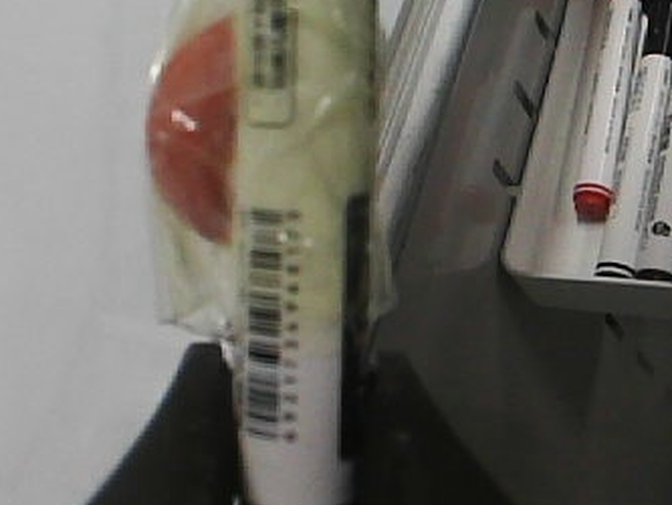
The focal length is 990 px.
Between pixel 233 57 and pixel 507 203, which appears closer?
pixel 233 57

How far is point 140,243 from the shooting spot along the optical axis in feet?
0.78

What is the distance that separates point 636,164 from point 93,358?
252 mm

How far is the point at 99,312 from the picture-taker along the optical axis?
230mm

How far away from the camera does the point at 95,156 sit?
0.791ft

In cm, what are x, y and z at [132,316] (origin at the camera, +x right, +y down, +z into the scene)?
(-4.7, 1.5, 23.2)

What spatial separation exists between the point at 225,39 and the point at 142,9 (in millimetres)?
155

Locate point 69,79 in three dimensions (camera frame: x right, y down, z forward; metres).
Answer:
(-0.067, -0.043, 0.245)

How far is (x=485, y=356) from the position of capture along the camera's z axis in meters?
0.38

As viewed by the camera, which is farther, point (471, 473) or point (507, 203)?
point (507, 203)

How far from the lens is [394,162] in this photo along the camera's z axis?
0.26 m

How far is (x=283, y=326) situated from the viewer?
10.3cm

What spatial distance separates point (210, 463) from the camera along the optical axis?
0.09m

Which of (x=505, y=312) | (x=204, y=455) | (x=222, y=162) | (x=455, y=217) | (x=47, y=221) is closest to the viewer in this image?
(x=204, y=455)

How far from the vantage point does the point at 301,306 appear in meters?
0.10

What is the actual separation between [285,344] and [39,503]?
0.434 feet

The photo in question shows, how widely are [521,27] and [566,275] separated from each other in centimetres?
11.1

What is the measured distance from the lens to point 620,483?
48.3 cm

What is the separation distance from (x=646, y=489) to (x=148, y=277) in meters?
0.35

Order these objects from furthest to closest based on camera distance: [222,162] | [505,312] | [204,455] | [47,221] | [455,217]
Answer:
[505,312], [455,217], [47,221], [222,162], [204,455]

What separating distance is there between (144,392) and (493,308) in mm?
193

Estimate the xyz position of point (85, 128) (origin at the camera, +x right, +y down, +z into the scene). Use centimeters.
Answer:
(-6.2, -3.1, 24.2)

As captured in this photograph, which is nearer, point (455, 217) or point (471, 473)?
point (471, 473)
